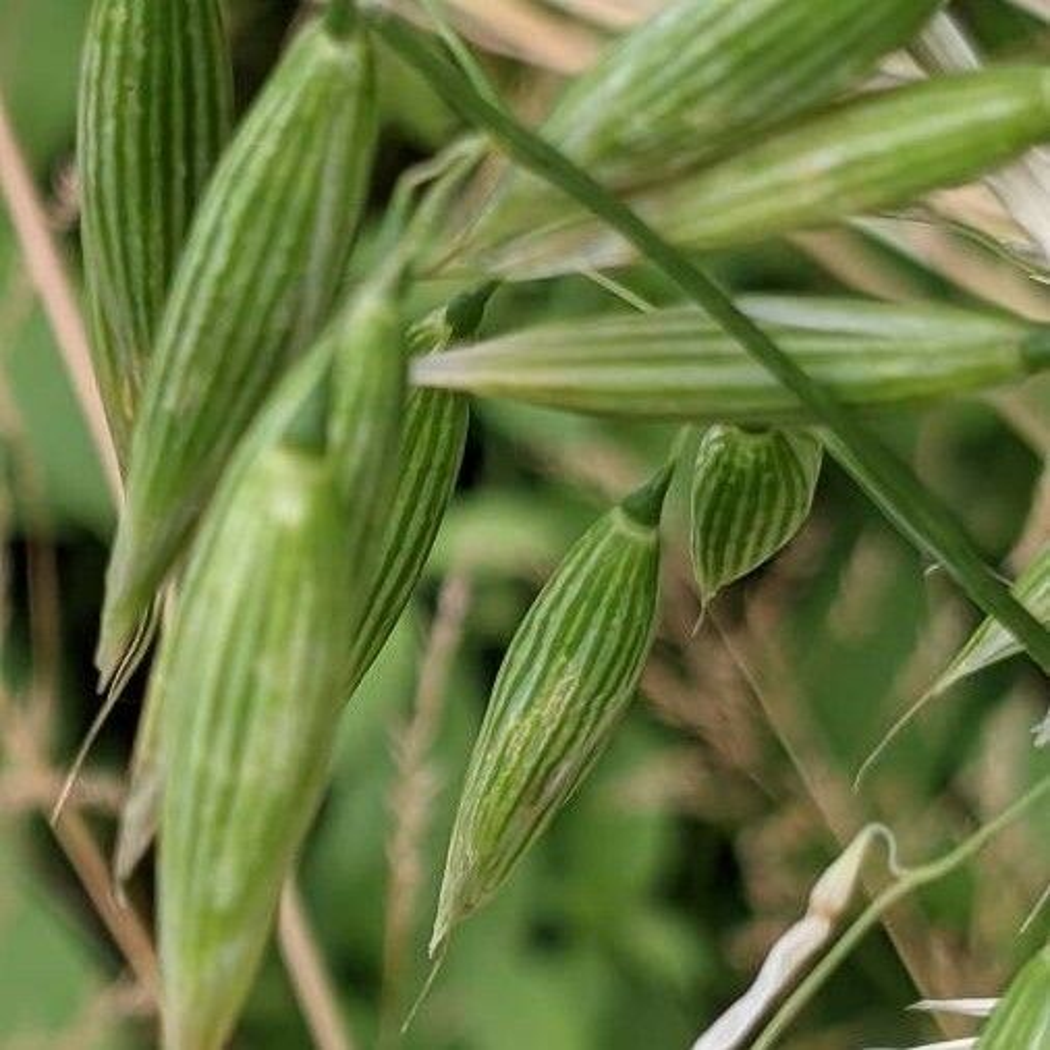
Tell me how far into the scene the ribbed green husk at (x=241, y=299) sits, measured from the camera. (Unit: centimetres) Estimated at 10.0 cm.
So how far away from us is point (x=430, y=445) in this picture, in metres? Somewhere near 0.119 m.
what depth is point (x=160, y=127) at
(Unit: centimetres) 10.8 cm.
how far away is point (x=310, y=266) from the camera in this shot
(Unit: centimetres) That's 10.0 cm.
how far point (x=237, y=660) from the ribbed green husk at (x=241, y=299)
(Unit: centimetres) About 1.3 cm.
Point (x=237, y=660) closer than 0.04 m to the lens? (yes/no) No
